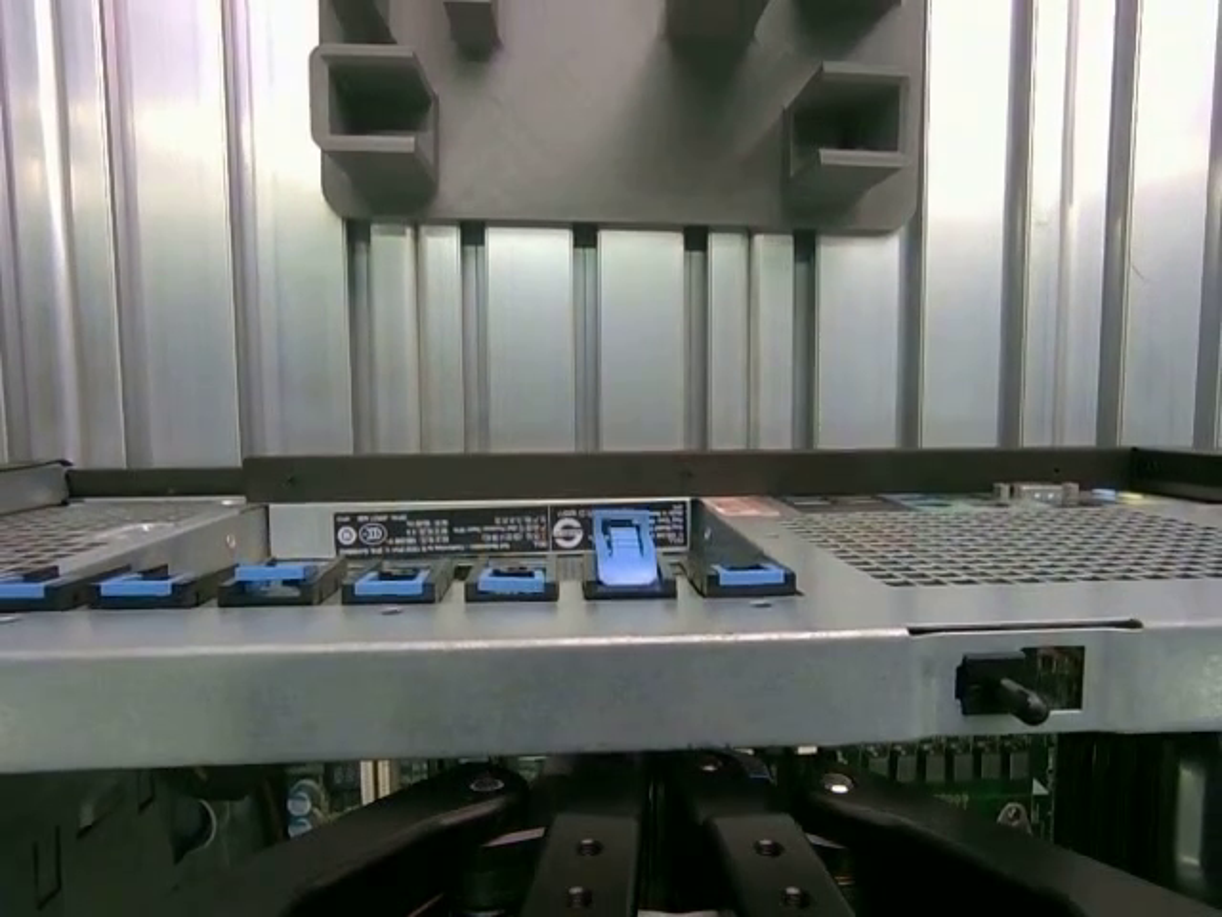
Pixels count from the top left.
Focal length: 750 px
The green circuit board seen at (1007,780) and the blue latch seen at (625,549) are 215 mm apart.
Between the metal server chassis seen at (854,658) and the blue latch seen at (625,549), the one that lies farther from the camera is the blue latch.
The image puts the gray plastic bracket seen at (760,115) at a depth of 263 mm.
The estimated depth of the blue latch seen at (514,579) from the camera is 127 mm.
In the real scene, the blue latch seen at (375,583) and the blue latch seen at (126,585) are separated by 40 mm, point to point.
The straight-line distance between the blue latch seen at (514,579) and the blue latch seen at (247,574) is 45 mm.
